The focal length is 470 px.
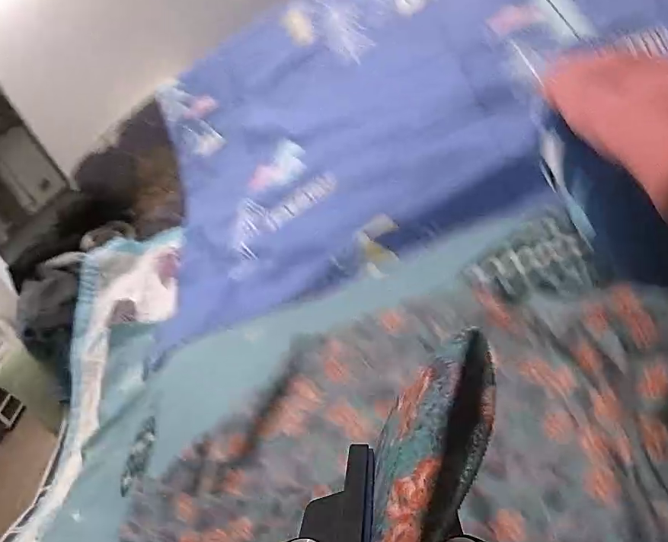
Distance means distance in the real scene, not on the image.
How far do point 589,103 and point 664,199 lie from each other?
96 millimetres

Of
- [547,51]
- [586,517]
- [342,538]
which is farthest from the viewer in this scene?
[547,51]

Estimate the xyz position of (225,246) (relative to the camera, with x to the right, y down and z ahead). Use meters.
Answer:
(-0.220, -0.053, 0.935)

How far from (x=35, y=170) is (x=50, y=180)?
16.8cm

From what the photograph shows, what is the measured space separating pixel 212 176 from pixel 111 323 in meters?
0.418

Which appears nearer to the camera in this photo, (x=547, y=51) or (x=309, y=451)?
(x=309, y=451)

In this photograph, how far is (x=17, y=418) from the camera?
318.1 centimetres

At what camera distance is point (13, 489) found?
2.181m

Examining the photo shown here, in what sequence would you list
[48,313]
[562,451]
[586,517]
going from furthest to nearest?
[48,313]
[562,451]
[586,517]

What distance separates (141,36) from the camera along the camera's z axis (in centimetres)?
120.6

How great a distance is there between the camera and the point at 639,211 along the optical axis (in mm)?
190

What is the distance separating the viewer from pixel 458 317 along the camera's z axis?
303 millimetres

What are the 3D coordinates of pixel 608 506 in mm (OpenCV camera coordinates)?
(111, 93, 149)

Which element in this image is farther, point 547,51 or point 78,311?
point 78,311

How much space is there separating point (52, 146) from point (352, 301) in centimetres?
164.4

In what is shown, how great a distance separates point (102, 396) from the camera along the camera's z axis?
908 mm

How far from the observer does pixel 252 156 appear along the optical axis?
1019 mm

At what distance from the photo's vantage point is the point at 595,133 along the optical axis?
19.8 centimetres

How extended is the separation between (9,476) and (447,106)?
334.0 cm

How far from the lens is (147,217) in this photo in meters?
1.239

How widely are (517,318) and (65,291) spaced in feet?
3.702

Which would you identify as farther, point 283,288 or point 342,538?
point 283,288

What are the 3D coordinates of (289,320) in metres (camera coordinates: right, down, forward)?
(-0.046, 0.049, 0.475)
